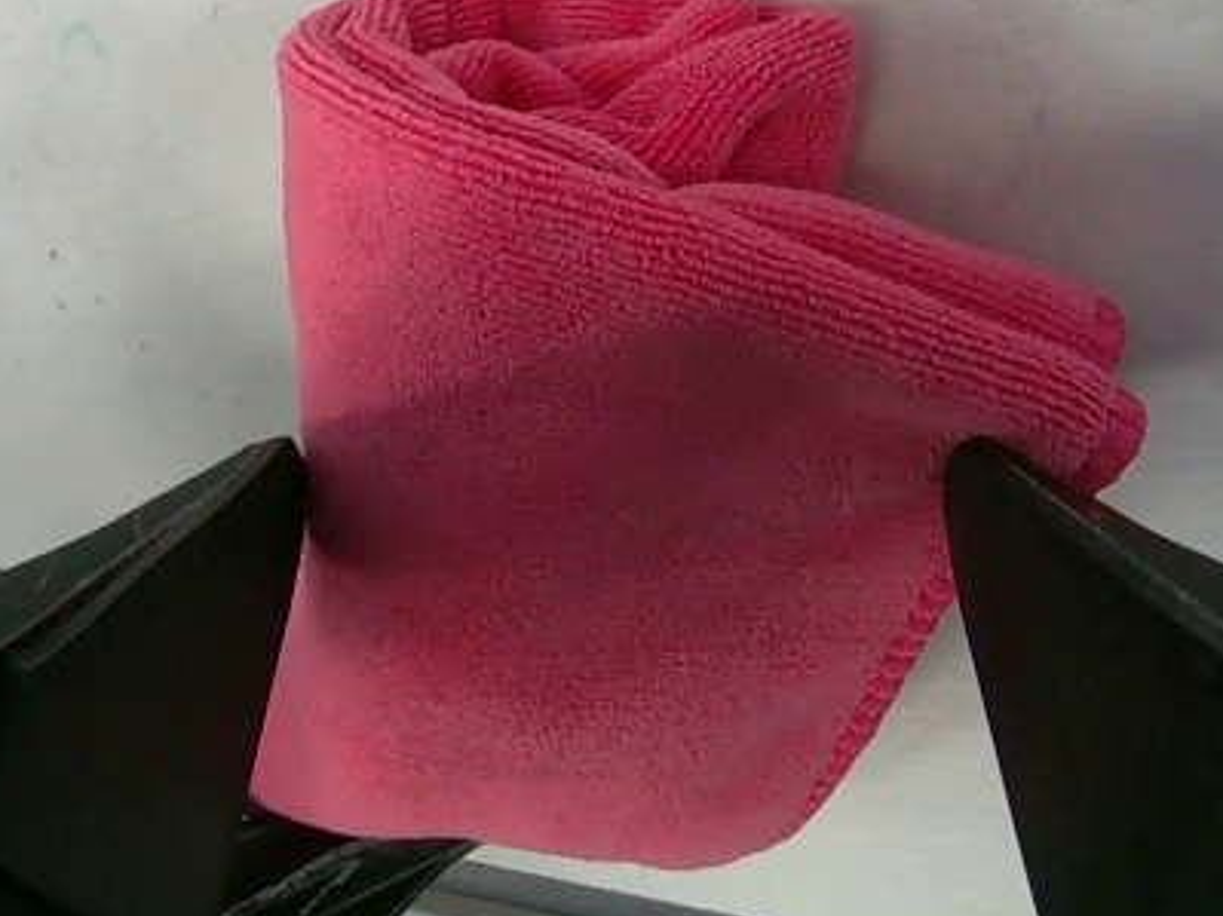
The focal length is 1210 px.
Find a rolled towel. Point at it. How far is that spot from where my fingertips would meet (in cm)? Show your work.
Where the fingertips would meet: pixel (623, 474), depth ≈ 14.9 cm
Rolled towel: pixel (611, 372), depth ≈ 13.3 cm
Forward = object depth − fingertip depth = 13.3 − 14.9 = -1.6 cm
Right of the fingertips ≈ -0.1 cm
Down from the fingertips ≈ -1.3 cm
Distance = √(forward² + right² + down²) = √((-1.6)² + (-0.1)² + (-1.3)²) = 2.1 cm
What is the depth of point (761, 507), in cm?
14.4
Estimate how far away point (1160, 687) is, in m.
0.091
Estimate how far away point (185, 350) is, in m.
0.280
